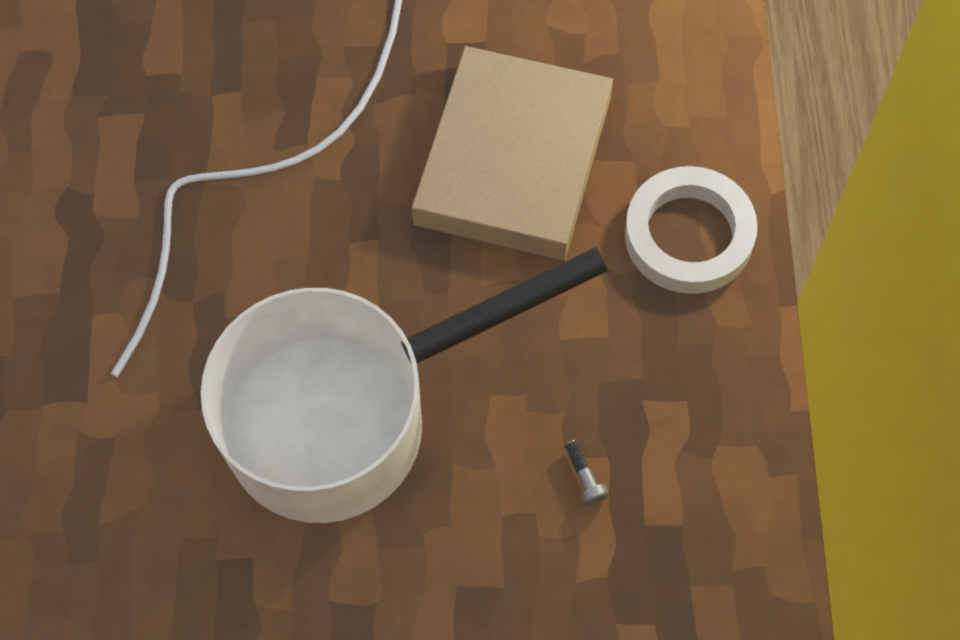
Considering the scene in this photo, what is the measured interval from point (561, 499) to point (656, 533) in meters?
0.082

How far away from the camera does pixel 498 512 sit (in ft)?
4.087

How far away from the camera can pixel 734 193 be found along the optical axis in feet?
4.375

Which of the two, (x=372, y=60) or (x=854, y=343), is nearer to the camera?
(x=372, y=60)

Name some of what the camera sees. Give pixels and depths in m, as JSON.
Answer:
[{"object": "bolt", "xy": [585, 476], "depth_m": 1.239}, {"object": "box", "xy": [513, 153], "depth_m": 1.343}]

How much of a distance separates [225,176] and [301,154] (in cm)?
7.1

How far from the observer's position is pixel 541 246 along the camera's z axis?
1.323m

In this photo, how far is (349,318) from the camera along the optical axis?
1.262m

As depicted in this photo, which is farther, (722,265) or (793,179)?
(793,179)

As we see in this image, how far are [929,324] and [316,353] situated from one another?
660 millimetres

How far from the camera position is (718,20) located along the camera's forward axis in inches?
56.52

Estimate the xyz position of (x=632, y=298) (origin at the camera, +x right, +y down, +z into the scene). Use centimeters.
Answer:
(13.2, -1.9, 132.1)

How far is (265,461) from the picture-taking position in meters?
1.263

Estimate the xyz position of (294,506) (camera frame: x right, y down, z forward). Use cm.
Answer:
(-14.6, 14.7, 120.4)

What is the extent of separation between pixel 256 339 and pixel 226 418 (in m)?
0.071

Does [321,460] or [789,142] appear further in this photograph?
[789,142]

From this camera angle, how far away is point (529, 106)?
136.2cm

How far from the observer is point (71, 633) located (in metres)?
1.212
